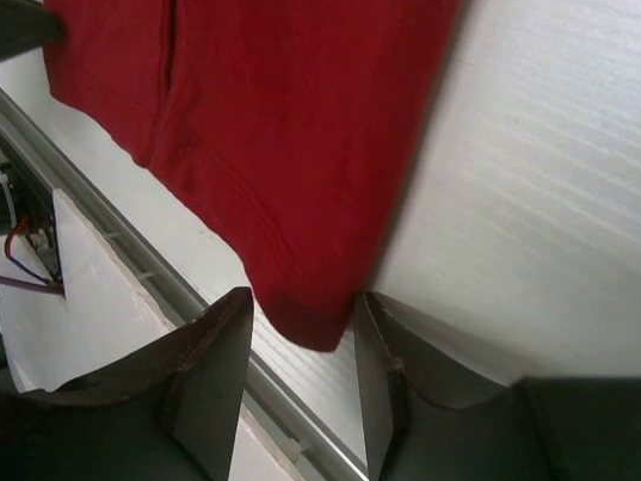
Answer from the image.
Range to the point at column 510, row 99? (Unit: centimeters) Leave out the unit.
10.3
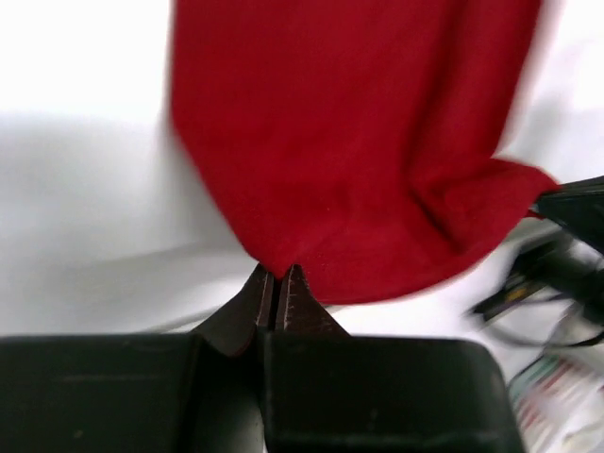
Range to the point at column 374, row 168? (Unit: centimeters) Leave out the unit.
20.2
